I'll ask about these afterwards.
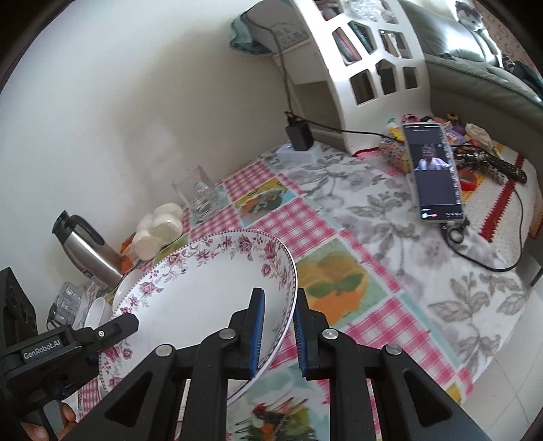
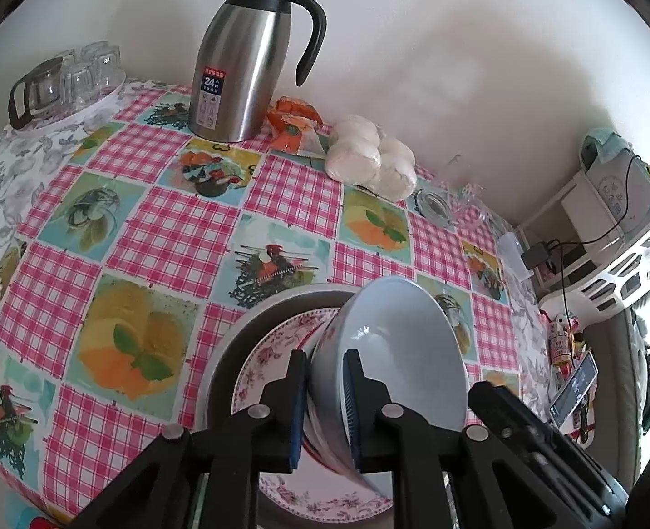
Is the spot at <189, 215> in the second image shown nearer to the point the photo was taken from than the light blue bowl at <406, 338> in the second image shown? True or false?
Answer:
False
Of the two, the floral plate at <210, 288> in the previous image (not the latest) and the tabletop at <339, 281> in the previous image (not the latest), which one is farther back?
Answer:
The tabletop
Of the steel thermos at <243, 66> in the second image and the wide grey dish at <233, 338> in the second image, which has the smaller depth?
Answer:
The wide grey dish
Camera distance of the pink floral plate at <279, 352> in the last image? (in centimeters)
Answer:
21.2 cm
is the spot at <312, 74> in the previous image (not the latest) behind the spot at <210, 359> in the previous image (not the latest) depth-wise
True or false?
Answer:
True
